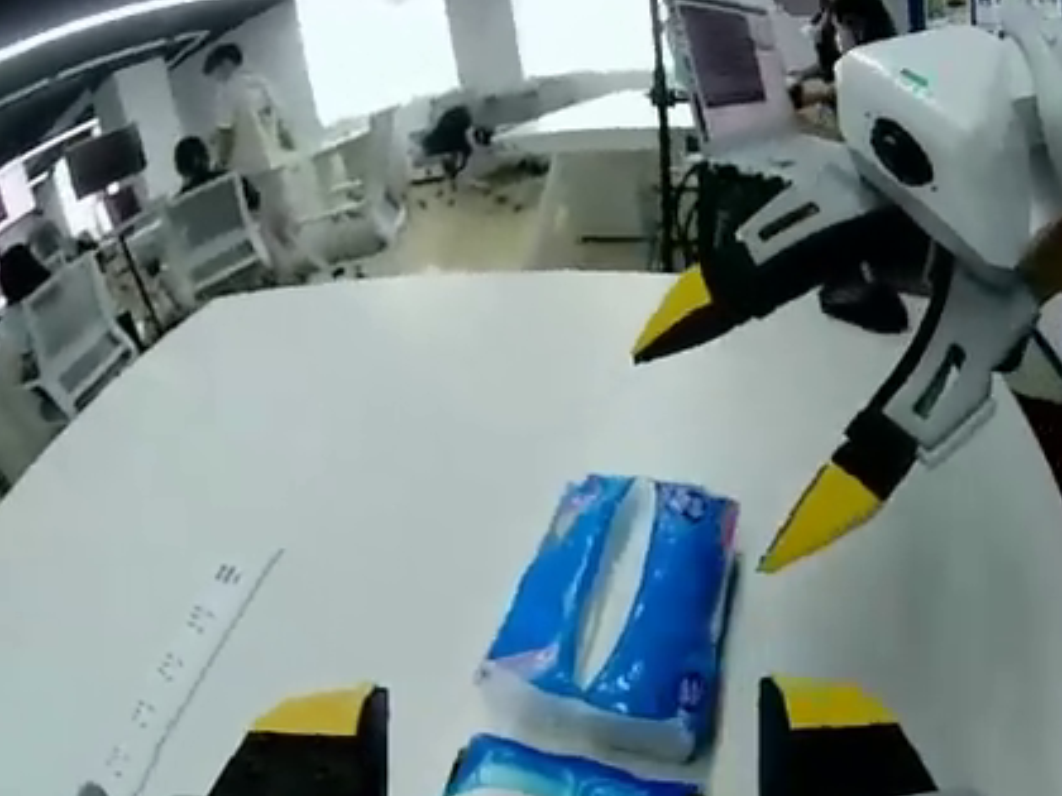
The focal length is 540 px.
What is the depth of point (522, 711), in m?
0.23
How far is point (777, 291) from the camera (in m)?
0.18
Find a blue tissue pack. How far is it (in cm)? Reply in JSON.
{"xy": [603, 653], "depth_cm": 20.4}
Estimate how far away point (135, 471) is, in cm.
44.0
